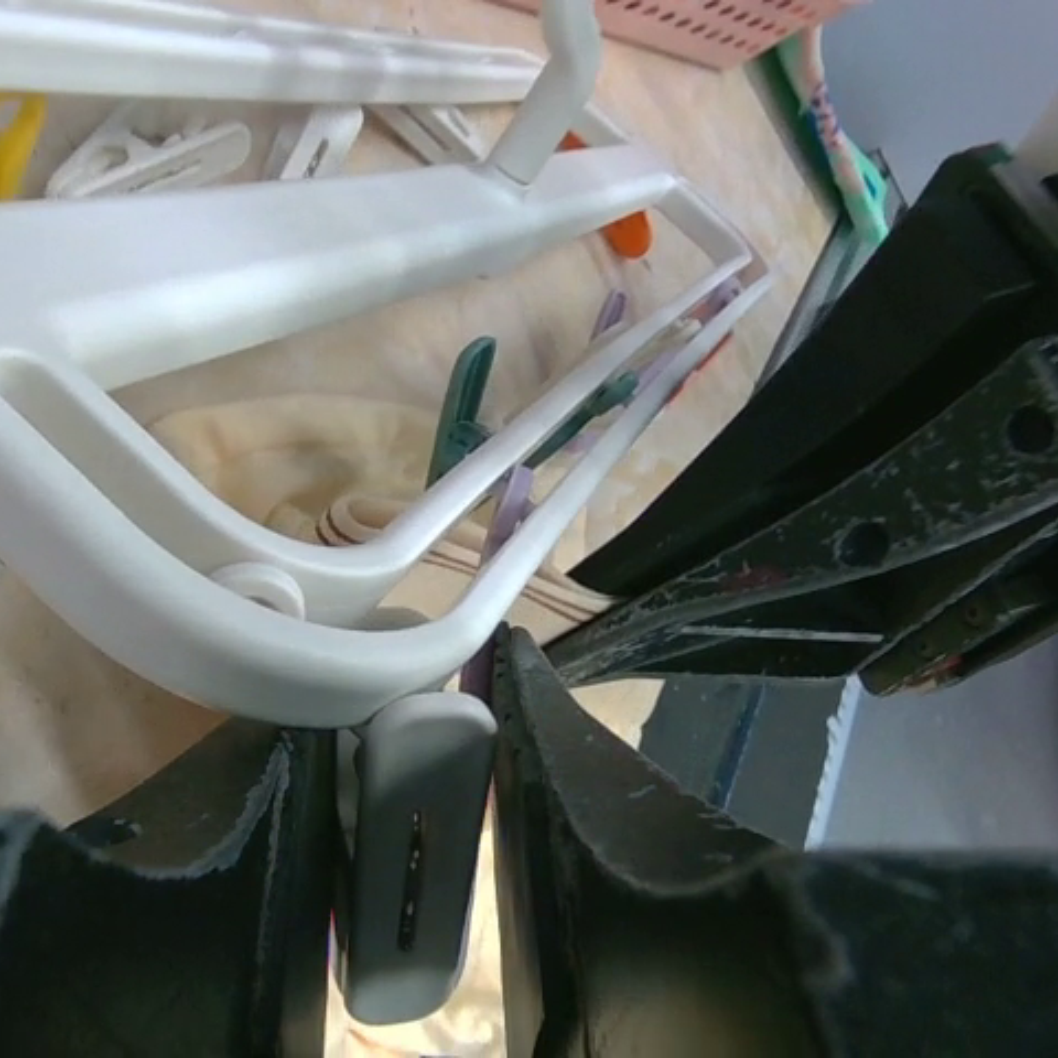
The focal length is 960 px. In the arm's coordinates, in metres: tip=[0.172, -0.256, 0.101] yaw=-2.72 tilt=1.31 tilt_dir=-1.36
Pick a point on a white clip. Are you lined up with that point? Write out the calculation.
White clip: pixel (131, 164)
Spot straight below the gripper: (163, 728)
Gap right in the image ~ -0.033 m
Gap up in the image ~ 0.123 m
Image right, in the arm's axes = (cos(yaw), sin(yaw)) = (cos(-2.72), sin(-2.72)) = (-0.912, -0.409)
Image up, in the arm's axes = (-sin(yaw), cos(yaw)) = (0.409, -0.912)
Move = gap right * image right + gap up * image up = -0.033 * (-0.912, -0.409) + 0.123 * (0.409, -0.912) = (0.080, -0.099) m
Target = tip + move = (0.172, -0.256) + (0.080, -0.099) = (0.252, -0.355) m
Length of the move = sqrt(0.080**2 + (-0.099)**2) = 0.127 m
Lined up (within 0.02 m)? 0.127 >= 0.02, so no
